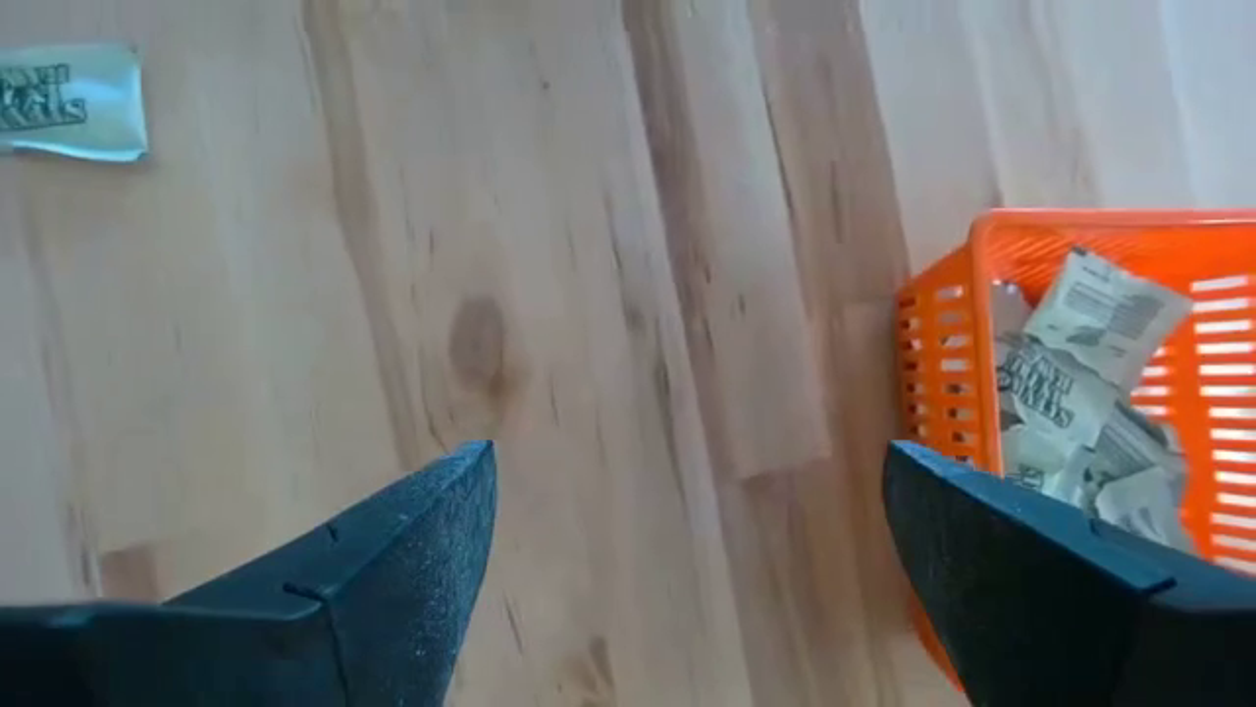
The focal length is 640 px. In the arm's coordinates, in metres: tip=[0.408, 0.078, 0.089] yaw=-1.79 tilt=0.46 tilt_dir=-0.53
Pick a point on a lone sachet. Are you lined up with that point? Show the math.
Lone sachet: at (69, 103)
Where the gripper would land: (623, 437)
Offset right in the picture: about -0.159 m
Offset up in the picture: about 0.093 m
Picture right, in the arm's axes = (cos(yaw), sin(yaw)) = (cos(-1.79), sin(-1.79)) = (-0.217, -0.976)
Picture up, in the arm's axes = (-sin(yaw), cos(yaw)) = (0.976, -0.217)
Move = offset right * picture right + offset up * picture up = -0.159 * (-0.217, -0.976) + 0.093 * (0.976, -0.217) = (0.125, 0.135) m
New position = tip + move = (0.408, 0.078) + (0.125, 0.135) = (0.533, 0.213) m
Distance to move = sqrt(0.125^2 + 0.135^2) = 0.184 m
Lined up (within 0.02 m)? 0.184 >= 0.02, so no
